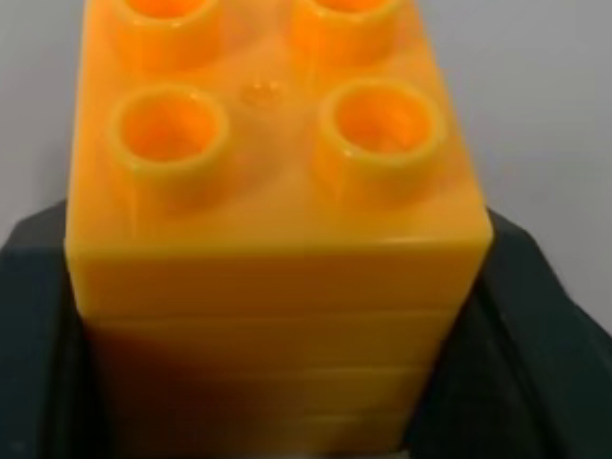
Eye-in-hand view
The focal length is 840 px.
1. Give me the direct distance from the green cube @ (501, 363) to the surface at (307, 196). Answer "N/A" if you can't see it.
N/A
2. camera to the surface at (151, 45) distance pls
7.2 cm
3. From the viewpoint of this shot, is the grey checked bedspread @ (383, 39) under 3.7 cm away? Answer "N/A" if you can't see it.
N/A
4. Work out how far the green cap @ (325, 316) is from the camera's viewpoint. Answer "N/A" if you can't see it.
N/A
